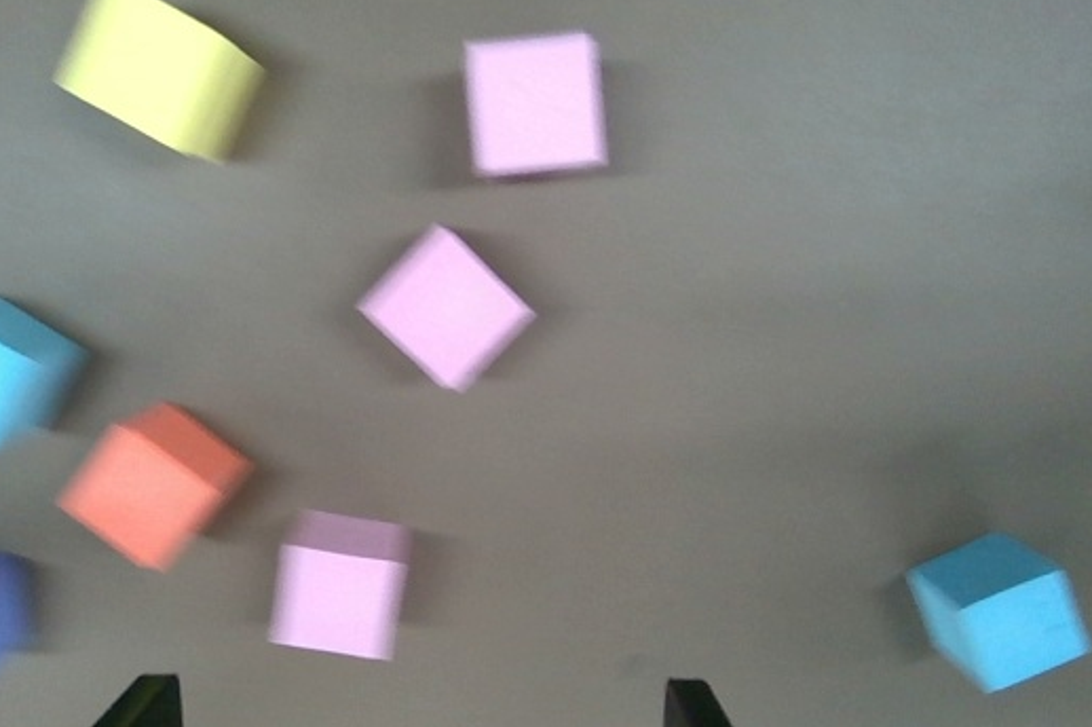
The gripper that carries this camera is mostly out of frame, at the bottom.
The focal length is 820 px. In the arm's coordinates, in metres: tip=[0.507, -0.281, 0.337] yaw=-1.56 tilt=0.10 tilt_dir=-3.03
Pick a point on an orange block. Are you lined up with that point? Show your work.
Orange block: at (159, 474)
Where the gripper would land: (450, 412)
Error right in the image: about -0.157 m
Error up in the image: about -0.020 m
Image right, in the arm's axes = (cos(yaw), sin(yaw)) = (cos(-1.56), sin(-1.56)) = (0.011, -1.000)
Image up, in the arm's axes = (-sin(yaw), cos(yaw)) = (1.000, 0.011)
Move = error right * image right + error up * image up = -0.157 * (0.011, -1.000) + (-0.020) * (1.000, 0.011) = (-0.022, 0.157) m
New position = tip + move = (0.507, -0.281) + (-0.022, 0.157) = (0.485, -0.124) m
Length of the move = sqrt((-0.022)^2 + 0.157^2) = 0.159 m
Lined up (within 0.02 m)? 0.159 >= 0.02, so no
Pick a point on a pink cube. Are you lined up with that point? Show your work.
Pink cube: at (343, 565)
Where the gripper would land: (450, 412)
Error right in the image: about -0.061 m
Error up in the image: about -0.075 m
Image right, in the arm's axes = (cos(yaw), sin(yaw)) = (cos(-1.56), sin(-1.56)) = (0.011, -1.000)
Image up, in the arm's axes = (-sin(yaw), cos(yaw)) = (1.000, 0.011)
Move = error right * image right + error up * image up = -0.061 * (0.011, -1.000) + (-0.075) * (1.000, 0.011) = (-0.076, 0.060) m
New position = tip + move = (0.507, -0.281) + (-0.076, 0.060) = (0.431, -0.221) m
Length of the move = sqrt((-0.076)^2 + 0.060^2) = 0.097 m
Lined up (within 0.02 m)? 0.097 >= 0.02, so no
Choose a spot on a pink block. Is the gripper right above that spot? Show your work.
Pink block: at (535, 87)
Where the gripper would land: (450, 412)
Error right in the image: about 0.047 m
Error up in the image: about 0.174 m
Image right, in the arm's axes = (cos(yaw), sin(yaw)) = (cos(-1.56), sin(-1.56)) = (0.011, -1.000)
Image up, in the arm's axes = (-sin(yaw), cos(yaw)) = (1.000, 0.011)
Move = error right * image right + error up * image up = 0.047 * (0.011, -1.000) + 0.174 * (1.000, 0.011) = (0.175, -0.045) m
New position = tip + move = (0.507, -0.281) + (0.175, -0.045) = (0.682, -0.326) m
Length of the move = sqrt(0.175^2 + (-0.045)^2) = 0.181 m
Lined up (within 0.02 m)? 0.181 >= 0.02, so no
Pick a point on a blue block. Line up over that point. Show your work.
Blue block: at (995, 601)
Where the gripper would land: (450, 412)
Error right in the image: about 0.306 m
Error up in the image: about -0.102 m
Image right, in the arm's axes = (cos(yaw), sin(yaw)) = (cos(-1.56), sin(-1.56)) = (0.011, -1.000)
Image up, in the arm's axes = (-sin(yaw), cos(yaw)) = (1.000, 0.011)
Move = error right * image right + error up * image up = 0.306 * (0.011, -1.000) + (-0.102) * (1.000, 0.011) = (-0.099, -0.307) m
New position = tip + move = (0.507, -0.281) + (-0.099, -0.307) = (0.408, -0.588) m
Length of the move = sqrt((-0.099)^2 + (-0.307)^2) = 0.323 m
Lined up before moving (within 0.02 m)? 0.323 >= 0.02, so no
